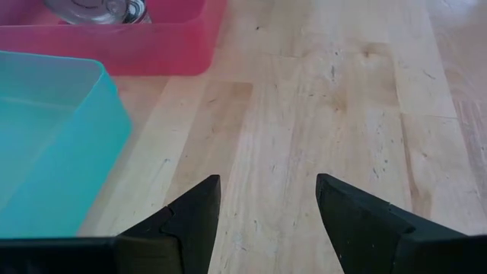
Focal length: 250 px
Question: If the can at (138, 14) were slid right in the camera's view with the gripper held still, would the two get closer? Format: JSON
Answer: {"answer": "yes"}

Question: Panning which way, right or left, would carry the teal bin at (68, 87) out of view before it ever reaches the centre? Format: JSON
Answer: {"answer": "right"}

